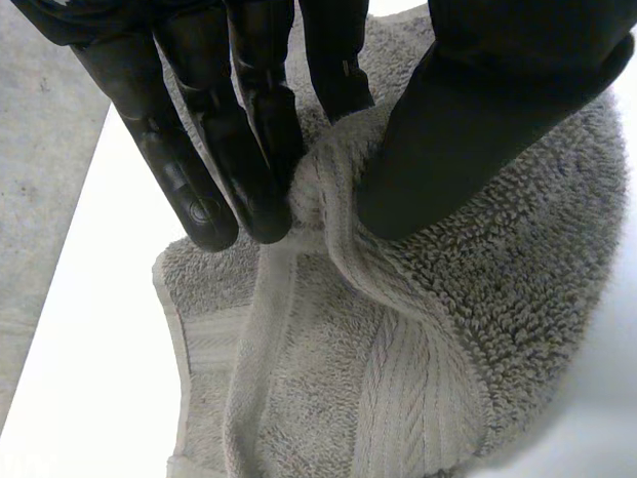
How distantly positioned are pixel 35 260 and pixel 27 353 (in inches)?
5.58

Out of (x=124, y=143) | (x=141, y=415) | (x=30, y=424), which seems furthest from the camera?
(x=124, y=143)

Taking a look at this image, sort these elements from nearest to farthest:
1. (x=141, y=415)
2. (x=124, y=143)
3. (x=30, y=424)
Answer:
1. (x=141, y=415)
2. (x=30, y=424)
3. (x=124, y=143)

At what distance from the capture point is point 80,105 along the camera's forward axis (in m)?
0.753

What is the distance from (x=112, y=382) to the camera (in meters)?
0.409

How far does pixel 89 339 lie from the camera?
46.6 cm

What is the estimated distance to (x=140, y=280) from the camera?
1.534 feet

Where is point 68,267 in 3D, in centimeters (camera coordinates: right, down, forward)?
(-37.5, 4.2, 60.0)

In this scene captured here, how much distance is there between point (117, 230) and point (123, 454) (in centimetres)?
30.1

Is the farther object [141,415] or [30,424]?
[30,424]

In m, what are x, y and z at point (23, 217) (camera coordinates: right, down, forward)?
(-0.463, -0.033, 0.628)

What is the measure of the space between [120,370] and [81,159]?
47.4 centimetres

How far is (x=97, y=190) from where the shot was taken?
2.126ft

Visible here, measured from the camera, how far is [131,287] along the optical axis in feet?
1.544

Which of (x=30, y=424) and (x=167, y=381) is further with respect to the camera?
(x=30, y=424)

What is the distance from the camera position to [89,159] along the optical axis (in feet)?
2.406

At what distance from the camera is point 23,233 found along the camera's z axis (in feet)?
2.039

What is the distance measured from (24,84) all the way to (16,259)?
0.310m

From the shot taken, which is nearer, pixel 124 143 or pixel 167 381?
pixel 167 381

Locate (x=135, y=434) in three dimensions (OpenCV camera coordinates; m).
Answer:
(-0.164, 0.176, 0.358)

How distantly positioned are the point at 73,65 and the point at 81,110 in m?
0.095

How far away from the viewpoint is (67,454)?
39.7 centimetres

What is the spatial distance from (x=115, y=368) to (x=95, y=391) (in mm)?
30
